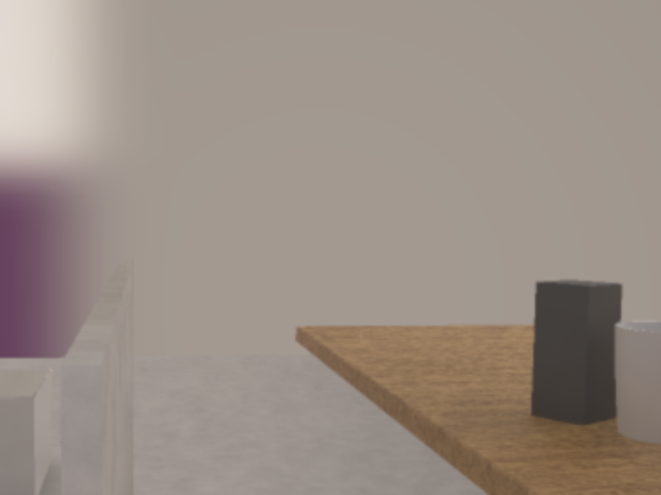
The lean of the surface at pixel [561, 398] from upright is 0 degrees.
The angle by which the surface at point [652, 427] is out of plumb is 5 degrees.
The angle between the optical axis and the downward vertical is 88 degrees.
